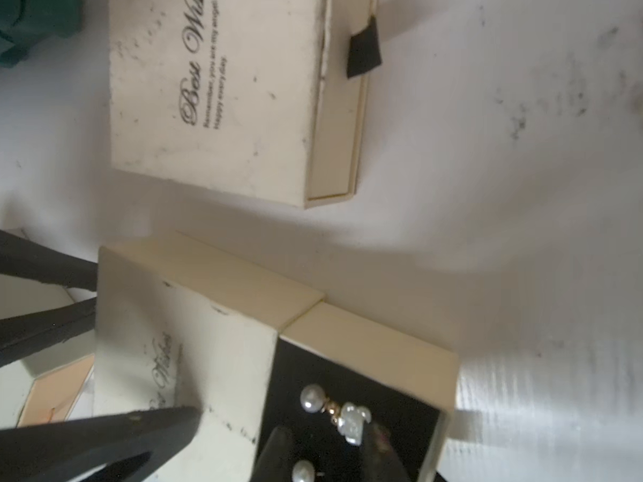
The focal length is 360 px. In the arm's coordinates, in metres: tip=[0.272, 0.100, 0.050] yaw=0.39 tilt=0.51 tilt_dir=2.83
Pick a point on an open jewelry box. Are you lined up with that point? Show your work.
Open jewelry box: at (187, 368)
Going straight down, the gripper lands at: (329, 431)
Error right in the picture ~ -0.053 m
Error up in the picture ~ 0.008 m
Picture right, in the arm's axes = (cos(yaw), sin(yaw)) = (cos(0.39), sin(0.39)) = (0.925, 0.380)
Picture up, in the arm's axes = (-sin(yaw), cos(yaw)) = (-0.380, 0.925)
Move = error right * picture right + error up * picture up = -0.053 * (0.925, 0.380) + 0.008 * (-0.380, 0.925) = (-0.052, -0.013) m
Target = tip + move = (0.272, 0.100) + (-0.052, -0.013) = (0.220, 0.087) m
Distance to move = sqrt((-0.052)**2 + (-0.013)**2) = 0.054 m
Lined up (within 0.02 m)? 0.054 >= 0.02, so no
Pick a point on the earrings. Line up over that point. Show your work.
Earrings: at (304, 475)
Going straight down, the gripper lands at: (329, 431)
Error right in the picture ~ -0.008 m
Error up in the picture ~ -0.013 m
Picture right, in the arm's axes = (cos(yaw), sin(yaw)) = (cos(0.39), sin(0.39)) = (0.925, 0.380)
Picture up, in the arm's axes = (-sin(yaw), cos(yaw)) = (-0.380, 0.925)
Move = error right * picture right + error up * picture up = -0.008 * (0.925, 0.380) + (-0.013) * (-0.380, 0.925) = (-0.002, -0.015) m
Target = tip + move = (0.272, 0.100) + (-0.002, -0.015) = (0.270, 0.085) m
Distance to move = sqrt((-0.002)**2 + (-0.015)**2) = 0.015 m
Lined up before the move (within 0.02 m)? 0.015 < 0.02, so yes
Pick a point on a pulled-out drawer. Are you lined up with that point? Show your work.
Pulled-out drawer: at (388, 358)
Going straight down, the gripper lands at: (329, 431)
Error right in the picture ~ 0.013 m
Error up in the picture ~ 0.018 m
Picture right, in the arm's axes = (cos(yaw), sin(yaw)) = (cos(0.39), sin(0.39)) = (0.925, 0.380)
Picture up, in the arm's axes = (-sin(yaw), cos(yaw)) = (-0.380, 0.925)
Move = error right * picture right + error up * picture up = 0.013 * (0.925, 0.380) + 0.018 * (-0.380, 0.925) = (0.005, 0.022) m
Target = tip + move = (0.272, 0.100) + (0.005, 0.022) = (0.277, 0.122) m
Distance to move = sqrt(0.005**2 + 0.022**2) = 0.023 m
Lined up (within 0.02 m)? 0.023 >= 0.02, so no
